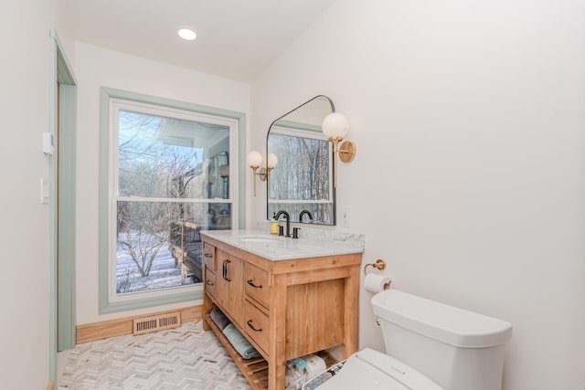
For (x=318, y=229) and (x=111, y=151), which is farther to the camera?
(x=111, y=151)

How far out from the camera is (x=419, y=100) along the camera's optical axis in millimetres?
1364

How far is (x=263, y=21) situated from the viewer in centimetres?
212

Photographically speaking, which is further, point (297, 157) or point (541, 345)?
point (297, 157)

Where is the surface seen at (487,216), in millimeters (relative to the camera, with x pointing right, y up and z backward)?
(744, -84, -1088)

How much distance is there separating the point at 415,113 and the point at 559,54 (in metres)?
0.53

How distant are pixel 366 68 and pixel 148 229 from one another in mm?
2321

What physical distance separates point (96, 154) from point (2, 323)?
1.78m

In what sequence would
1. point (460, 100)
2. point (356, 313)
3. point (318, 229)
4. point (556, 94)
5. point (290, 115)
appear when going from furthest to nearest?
1. point (290, 115)
2. point (318, 229)
3. point (356, 313)
4. point (460, 100)
5. point (556, 94)

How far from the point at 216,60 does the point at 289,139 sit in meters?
1.10

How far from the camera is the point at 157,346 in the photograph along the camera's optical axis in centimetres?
227

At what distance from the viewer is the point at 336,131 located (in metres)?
1.71

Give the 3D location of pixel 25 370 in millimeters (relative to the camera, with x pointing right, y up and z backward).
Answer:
(-1132, -743, -1208)

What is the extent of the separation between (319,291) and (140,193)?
1.96m

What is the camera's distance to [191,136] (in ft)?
9.50

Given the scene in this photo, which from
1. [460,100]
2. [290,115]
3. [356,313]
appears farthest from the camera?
[290,115]

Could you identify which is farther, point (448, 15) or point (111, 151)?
point (111, 151)

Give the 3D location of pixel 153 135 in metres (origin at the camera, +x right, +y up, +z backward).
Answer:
(-1.33, 0.57, -2.72)

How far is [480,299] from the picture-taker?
1.10m

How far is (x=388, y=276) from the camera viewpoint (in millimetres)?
1491

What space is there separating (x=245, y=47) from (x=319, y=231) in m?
1.71

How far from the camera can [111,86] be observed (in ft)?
8.21

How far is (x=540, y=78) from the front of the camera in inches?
37.9
